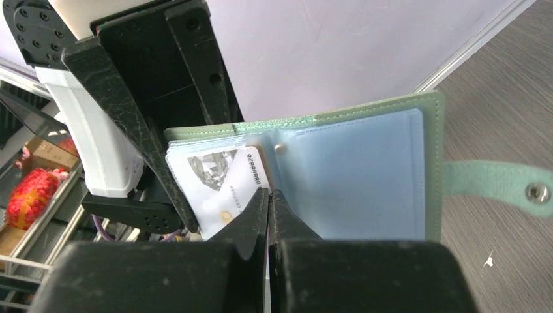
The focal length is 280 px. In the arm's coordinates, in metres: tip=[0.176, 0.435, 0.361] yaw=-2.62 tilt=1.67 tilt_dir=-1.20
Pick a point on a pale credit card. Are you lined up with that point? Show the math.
Pale credit card: at (220, 176)
Where the gripper would land if it went straight down: (267, 194)
Error right in the picture ≈ -0.011 m
Error up in the picture ≈ 0.007 m
Picture right, in the arm's axes = (cos(yaw), sin(yaw)) = (cos(-2.62), sin(-2.62)) = (-0.867, -0.498)
Picture up, in the arm's axes = (-sin(yaw), cos(yaw)) = (0.498, -0.867)
Move = error right × picture right + error up × picture up = -0.011 × (-0.867, -0.498) + 0.007 × (0.498, -0.867) = (0.013, -0.001) m
Goal = tip + move = (0.176, 0.435) + (0.013, -0.001) = (0.189, 0.434) m
Distance to move = √(0.013² + (-0.001)²) = 0.013 m
Lined up (within 0.02 m)? 0.013 < 0.02, so yes
